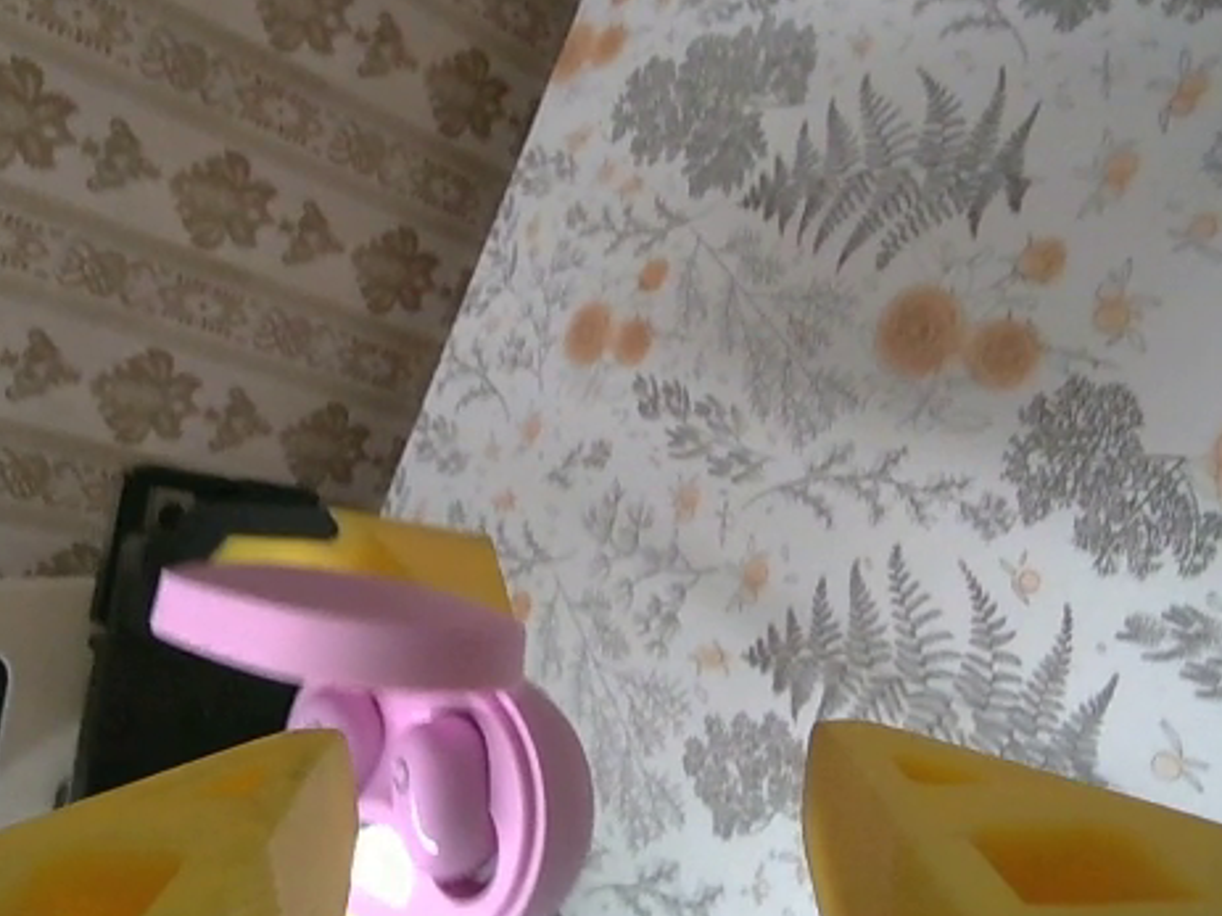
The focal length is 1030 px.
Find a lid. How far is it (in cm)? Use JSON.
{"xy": [286, 624], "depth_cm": 12.5}
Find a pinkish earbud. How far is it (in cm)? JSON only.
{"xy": [439, 761], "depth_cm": 13.8}
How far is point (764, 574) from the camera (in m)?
0.466
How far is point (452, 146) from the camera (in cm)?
77.1
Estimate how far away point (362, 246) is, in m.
0.751
